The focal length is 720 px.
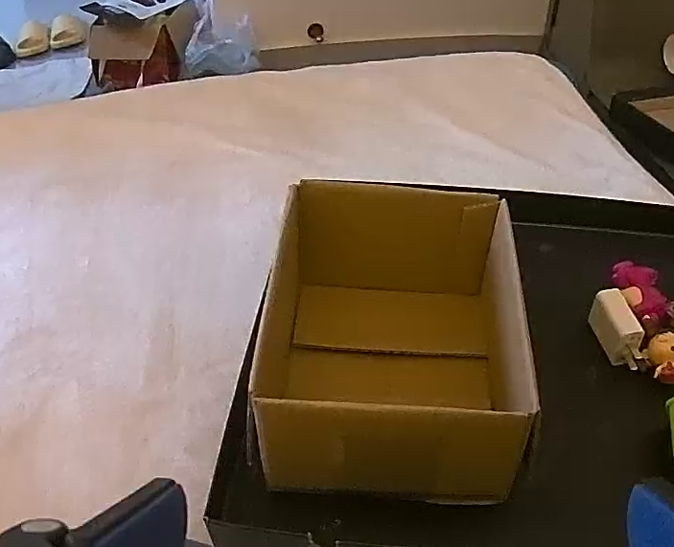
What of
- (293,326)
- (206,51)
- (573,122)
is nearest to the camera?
(293,326)

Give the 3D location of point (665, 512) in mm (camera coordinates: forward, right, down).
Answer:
(108, 56, 41)

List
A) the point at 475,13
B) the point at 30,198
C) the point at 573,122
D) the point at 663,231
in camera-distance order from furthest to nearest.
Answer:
the point at 475,13, the point at 573,122, the point at 30,198, the point at 663,231

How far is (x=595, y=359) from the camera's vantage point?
468mm

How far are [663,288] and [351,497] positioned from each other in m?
0.303

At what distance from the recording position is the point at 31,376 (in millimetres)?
460

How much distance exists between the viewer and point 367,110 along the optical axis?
0.719m

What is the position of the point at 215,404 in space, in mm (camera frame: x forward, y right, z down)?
(440, -77, 82)

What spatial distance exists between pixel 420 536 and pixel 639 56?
74.4cm

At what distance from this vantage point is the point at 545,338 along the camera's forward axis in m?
0.483

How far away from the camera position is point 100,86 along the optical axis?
160.5 cm

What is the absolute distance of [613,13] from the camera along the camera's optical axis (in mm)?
832

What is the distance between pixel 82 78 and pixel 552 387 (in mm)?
1520

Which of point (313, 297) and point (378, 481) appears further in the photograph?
point (313, 297)

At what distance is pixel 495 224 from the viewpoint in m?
0.466

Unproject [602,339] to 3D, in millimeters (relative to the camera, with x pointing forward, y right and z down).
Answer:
(470, 184, 45)

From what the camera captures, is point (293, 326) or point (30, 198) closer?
point (293, 326)

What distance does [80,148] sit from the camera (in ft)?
2.244

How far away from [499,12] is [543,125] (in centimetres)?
114.7

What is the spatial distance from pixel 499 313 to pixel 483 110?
0.352 meters

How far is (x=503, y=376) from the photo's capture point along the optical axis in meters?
0.402

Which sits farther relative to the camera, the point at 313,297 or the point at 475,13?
the point at 475,13

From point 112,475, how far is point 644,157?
0.623m
